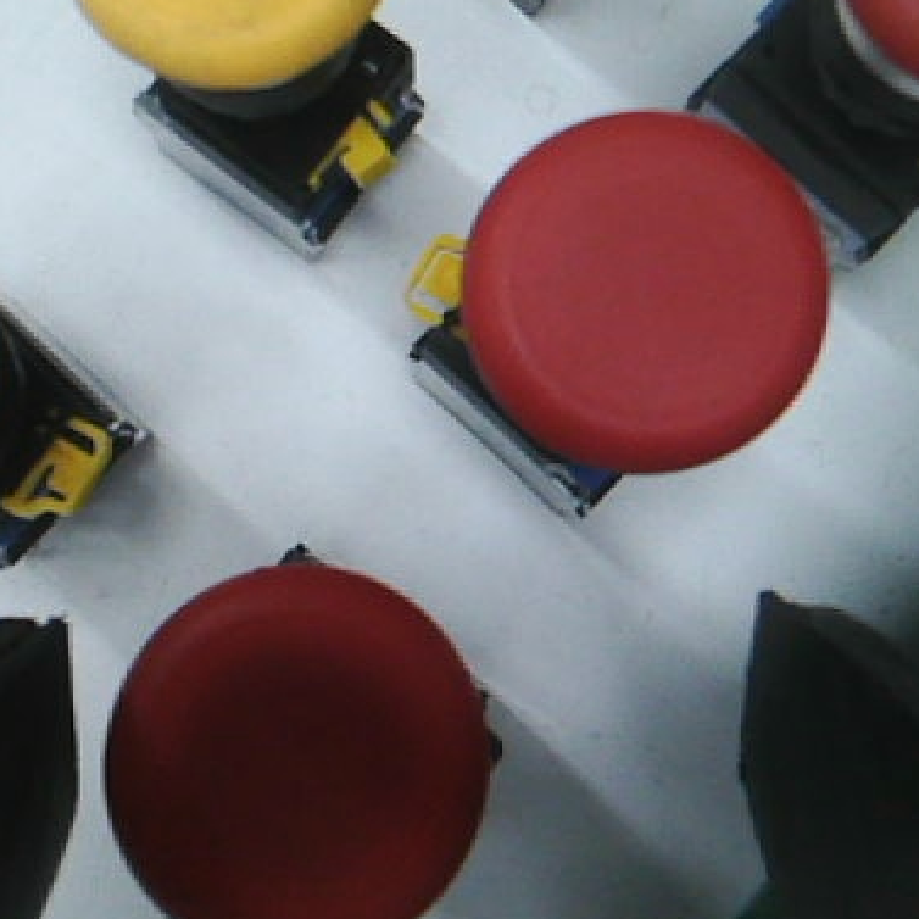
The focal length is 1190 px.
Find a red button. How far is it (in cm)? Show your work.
Position in the image: (298, 747)
Edges: (157, 903), (435, 626)
Apparent span = sqrt((435 - 157)^2 + (903 - 626)^2) = 392 px
Physical span ≈ 3.8 cm
Distance = focal length * physical span / apparent span = 1190 * 3.8 / 392 = 11.5 cm
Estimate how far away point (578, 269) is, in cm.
12.2
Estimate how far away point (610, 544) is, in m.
0.195
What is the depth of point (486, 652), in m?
0.192
